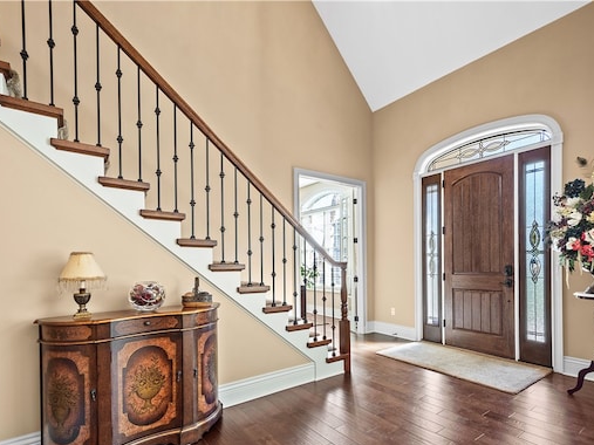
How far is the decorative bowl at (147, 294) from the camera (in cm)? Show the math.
Edge pixels: (128, 296), (165, 296)
Actual size ≈ 24.9 cm
Apparent size = 165 − 128 = 37 px
Focal length ≈ 350 px
Depth = focal length × actual size / apparent size = 350 × 24.9 / 37 = 235.5 cm
